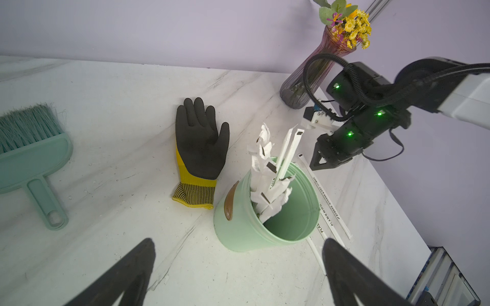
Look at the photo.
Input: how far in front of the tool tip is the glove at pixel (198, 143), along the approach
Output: ~26.9 centimetres
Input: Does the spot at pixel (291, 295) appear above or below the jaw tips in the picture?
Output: below
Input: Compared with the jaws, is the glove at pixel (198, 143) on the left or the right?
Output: left
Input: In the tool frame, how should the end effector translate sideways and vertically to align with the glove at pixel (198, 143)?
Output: left: 8.8 centimetres, then down: 6.2 centimetres
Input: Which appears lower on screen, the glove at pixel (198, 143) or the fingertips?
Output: the fingertips
